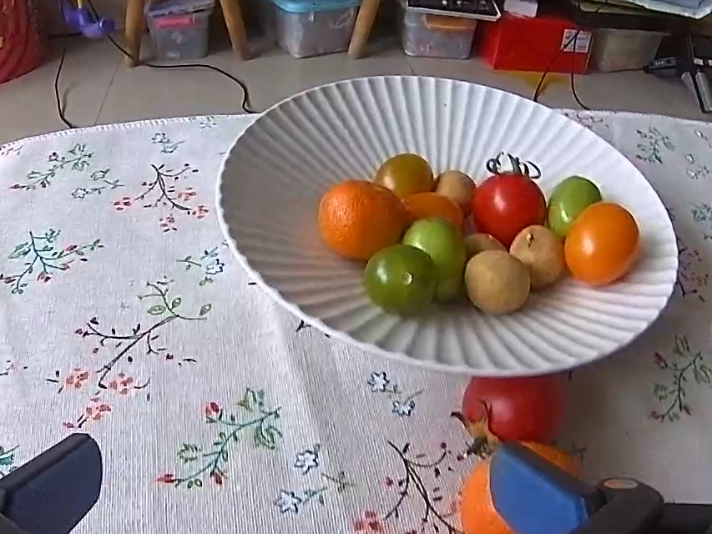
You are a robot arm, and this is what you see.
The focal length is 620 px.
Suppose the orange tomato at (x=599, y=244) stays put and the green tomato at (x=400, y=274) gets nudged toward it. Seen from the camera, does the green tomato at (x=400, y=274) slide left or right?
Right

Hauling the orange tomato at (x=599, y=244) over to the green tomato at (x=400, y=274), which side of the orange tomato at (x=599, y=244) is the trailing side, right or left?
Right

